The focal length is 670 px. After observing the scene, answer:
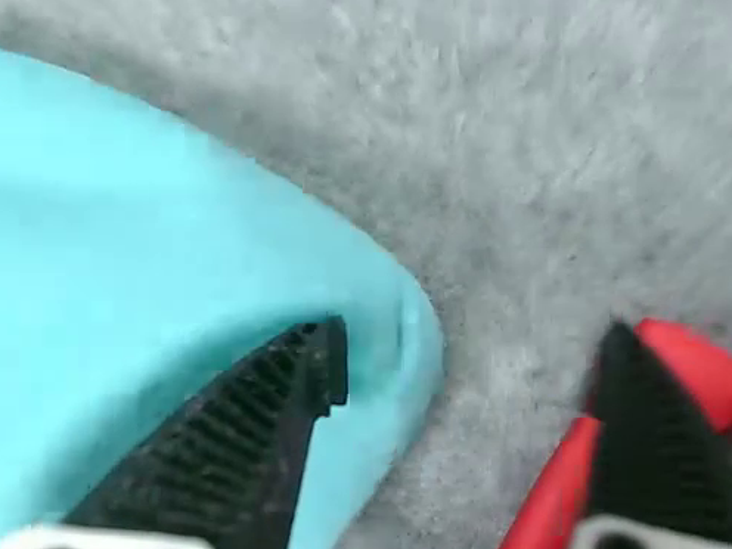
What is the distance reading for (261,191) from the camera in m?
0.138

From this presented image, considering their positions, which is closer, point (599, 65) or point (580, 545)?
point (580, 545)

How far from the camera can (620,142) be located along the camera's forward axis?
159mm

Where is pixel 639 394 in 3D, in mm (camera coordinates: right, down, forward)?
(43, 19, 106)

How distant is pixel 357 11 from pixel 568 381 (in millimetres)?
110

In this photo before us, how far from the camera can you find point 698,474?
8.7 cm

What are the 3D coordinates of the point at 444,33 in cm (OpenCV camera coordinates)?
(1.8, -5.7, 15.5)

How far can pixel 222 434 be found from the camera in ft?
0.328

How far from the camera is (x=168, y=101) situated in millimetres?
164

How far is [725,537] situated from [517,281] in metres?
0.099

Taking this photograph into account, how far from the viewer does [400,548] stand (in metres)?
0.200

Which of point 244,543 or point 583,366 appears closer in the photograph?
point 244,543

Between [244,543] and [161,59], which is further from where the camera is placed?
[161,59]

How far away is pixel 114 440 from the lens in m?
0.141

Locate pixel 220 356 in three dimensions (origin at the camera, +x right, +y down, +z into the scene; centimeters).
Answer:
(-2.9, 1.7, 13.8)

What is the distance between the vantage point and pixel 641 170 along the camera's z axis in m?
0.161

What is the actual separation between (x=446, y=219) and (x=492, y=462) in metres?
0.072

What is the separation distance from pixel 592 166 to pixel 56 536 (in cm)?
13.5

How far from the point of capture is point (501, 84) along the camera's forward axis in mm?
157

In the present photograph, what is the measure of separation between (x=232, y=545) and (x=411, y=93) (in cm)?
11.1
